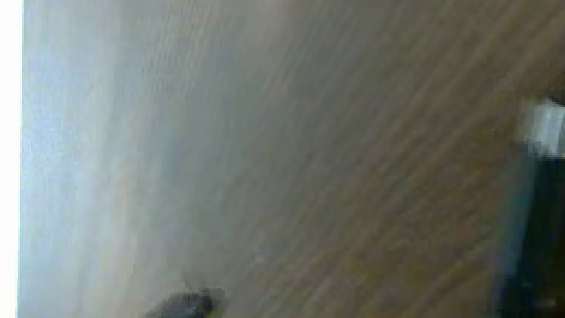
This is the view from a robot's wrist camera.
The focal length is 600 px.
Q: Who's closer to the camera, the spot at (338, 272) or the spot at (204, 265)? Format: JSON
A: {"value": "spot at (338, 272)"}
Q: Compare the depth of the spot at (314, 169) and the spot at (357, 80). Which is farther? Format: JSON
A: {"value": "spot at (314, 169)"}
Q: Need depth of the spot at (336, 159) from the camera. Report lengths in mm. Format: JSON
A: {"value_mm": 130}
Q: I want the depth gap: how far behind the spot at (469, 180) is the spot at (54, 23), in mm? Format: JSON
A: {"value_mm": 176}
